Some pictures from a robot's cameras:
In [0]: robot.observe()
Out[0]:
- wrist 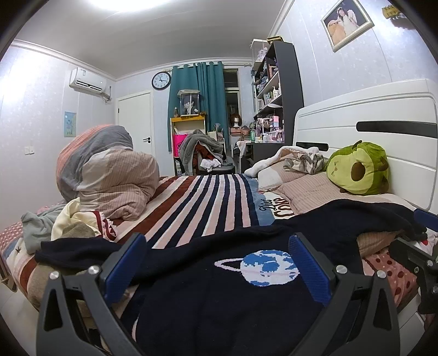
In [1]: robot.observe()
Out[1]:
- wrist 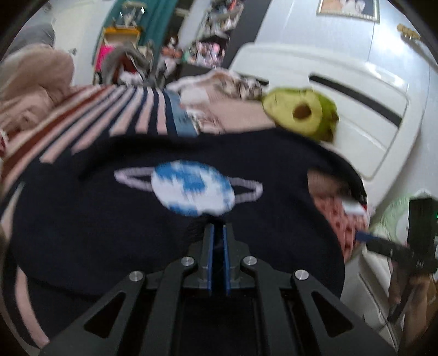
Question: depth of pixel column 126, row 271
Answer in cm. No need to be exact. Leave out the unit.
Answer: 13

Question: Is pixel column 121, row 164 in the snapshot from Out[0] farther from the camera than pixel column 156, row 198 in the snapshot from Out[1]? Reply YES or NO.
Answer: YES

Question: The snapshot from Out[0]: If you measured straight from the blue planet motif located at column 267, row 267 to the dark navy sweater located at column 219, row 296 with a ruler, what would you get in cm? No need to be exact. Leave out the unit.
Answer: 14

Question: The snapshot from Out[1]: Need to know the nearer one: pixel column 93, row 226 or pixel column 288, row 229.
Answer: pixel column 93, row 226

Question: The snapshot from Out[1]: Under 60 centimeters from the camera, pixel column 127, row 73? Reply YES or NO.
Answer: NO

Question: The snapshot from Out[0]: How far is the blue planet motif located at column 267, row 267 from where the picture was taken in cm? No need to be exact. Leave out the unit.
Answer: 35

